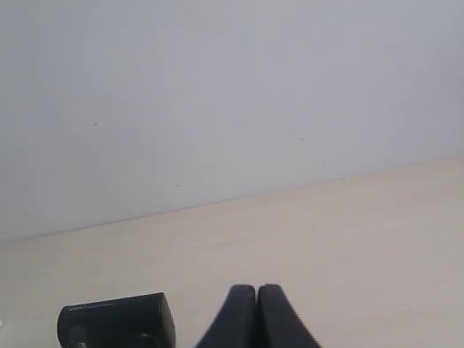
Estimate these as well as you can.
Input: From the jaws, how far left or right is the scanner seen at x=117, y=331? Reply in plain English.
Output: 4.8 in to the left to line up with the scanner seen at x=117, y=331.
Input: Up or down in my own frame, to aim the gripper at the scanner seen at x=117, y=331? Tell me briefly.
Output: Shift down.
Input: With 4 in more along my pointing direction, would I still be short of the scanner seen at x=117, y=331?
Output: Yes.
